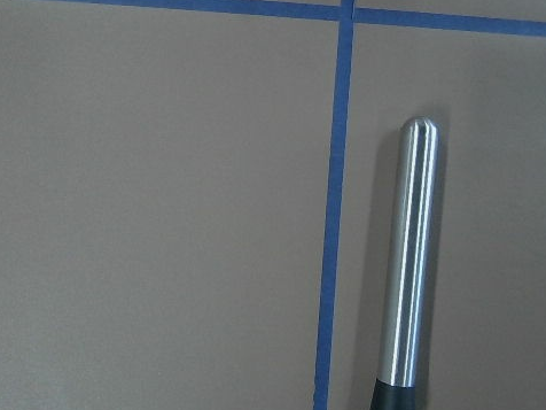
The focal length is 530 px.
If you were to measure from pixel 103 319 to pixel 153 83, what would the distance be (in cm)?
16.1

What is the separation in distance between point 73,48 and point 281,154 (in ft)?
0.501

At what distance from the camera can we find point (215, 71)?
0.354 m

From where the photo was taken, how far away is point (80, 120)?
35.5 cm

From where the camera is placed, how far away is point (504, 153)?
0.356m

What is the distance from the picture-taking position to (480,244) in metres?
0.360

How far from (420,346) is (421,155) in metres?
0.130

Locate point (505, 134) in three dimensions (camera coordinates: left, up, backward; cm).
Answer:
(-15.7, 4.7, -35.6)

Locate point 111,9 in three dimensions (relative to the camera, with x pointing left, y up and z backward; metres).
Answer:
(0.106, 0.128, -0.352)

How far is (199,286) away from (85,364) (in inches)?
3.66

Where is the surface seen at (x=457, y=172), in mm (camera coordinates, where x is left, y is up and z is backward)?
(-124, 22, -357)

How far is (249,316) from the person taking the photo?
1.189 feet

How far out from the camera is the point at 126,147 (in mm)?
356

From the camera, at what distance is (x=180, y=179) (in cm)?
35.7

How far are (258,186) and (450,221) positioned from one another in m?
0.132

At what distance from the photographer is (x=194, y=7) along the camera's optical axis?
35.1 centimetres

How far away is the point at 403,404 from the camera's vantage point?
13.41 inches

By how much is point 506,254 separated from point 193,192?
21.6 centimetres
